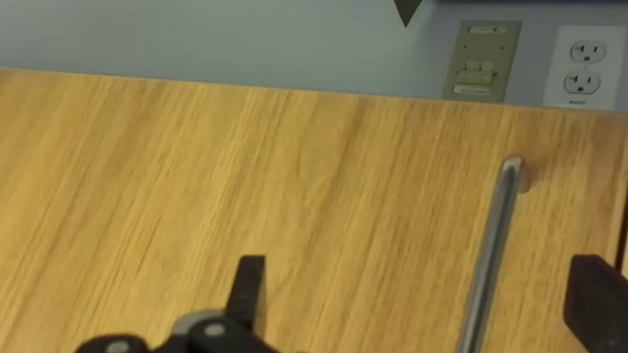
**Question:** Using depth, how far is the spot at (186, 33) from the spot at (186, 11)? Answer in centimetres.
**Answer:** 4.6

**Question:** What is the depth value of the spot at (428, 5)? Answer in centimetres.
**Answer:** 73.5

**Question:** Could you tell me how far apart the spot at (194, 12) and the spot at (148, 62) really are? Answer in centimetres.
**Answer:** 11.2

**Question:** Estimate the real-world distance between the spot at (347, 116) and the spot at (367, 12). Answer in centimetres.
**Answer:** 49.0

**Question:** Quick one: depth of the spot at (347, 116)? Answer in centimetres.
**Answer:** 33.1

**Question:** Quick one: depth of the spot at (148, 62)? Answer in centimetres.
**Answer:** 93.1

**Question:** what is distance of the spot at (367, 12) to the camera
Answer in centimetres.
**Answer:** 77.9

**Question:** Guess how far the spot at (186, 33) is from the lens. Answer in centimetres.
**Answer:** 91.9

